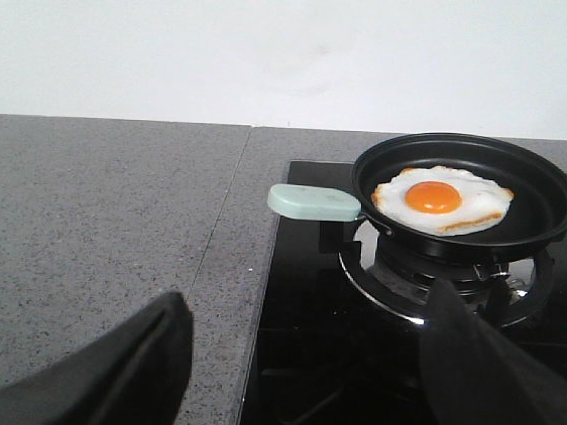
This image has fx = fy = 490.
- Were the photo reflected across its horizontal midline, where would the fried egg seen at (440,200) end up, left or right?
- Right
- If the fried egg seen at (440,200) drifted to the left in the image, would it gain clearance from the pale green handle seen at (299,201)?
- No
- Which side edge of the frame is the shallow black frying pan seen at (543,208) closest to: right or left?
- Right
